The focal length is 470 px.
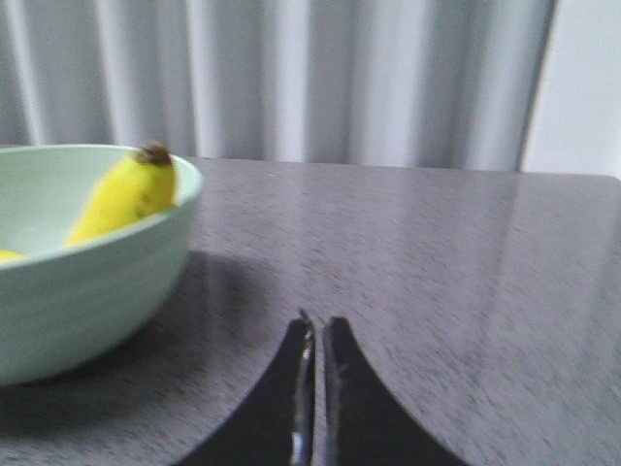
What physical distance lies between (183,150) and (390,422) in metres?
0.68

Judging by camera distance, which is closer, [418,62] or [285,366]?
[285,366]

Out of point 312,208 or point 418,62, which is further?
point 418,62

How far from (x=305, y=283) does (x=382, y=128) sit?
35.0cm

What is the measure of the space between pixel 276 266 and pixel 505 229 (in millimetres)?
221

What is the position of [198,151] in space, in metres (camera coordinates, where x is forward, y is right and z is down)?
(0.692, -0.169, -0.103)

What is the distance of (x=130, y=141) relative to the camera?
693 millimetres

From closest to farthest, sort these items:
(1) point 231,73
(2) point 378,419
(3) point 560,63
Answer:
1. (2) point 378,419
2. (3) point 560,63
3. (1) point 231,73

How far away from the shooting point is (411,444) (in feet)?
0.21

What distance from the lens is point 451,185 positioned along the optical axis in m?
0.56

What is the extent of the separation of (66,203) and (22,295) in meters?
0.18

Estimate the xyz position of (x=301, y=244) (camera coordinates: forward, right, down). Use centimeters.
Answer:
(41.3, -1.1, 1.8)

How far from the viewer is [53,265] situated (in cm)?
17.9

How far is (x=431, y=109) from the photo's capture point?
61.0cm

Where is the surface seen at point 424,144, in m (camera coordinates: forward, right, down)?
(0.628, 0.146, -0.104)

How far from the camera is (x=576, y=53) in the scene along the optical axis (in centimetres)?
56.0

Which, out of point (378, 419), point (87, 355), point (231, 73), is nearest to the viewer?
point (378, 419)

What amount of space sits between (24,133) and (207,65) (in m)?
0.32

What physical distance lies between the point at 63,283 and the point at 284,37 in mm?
504

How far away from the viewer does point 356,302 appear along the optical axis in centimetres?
32.8

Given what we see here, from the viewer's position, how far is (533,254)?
0.40 meters

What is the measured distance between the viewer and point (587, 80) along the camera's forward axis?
1.857ft
